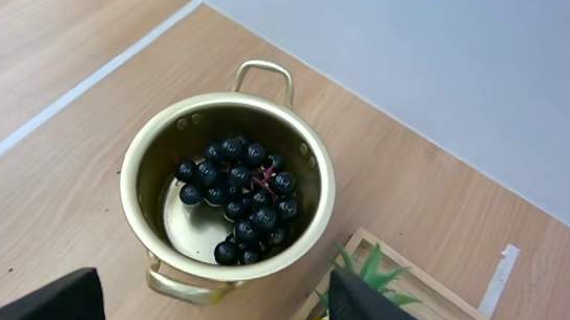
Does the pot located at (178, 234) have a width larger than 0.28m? no
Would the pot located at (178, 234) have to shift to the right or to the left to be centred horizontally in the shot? right
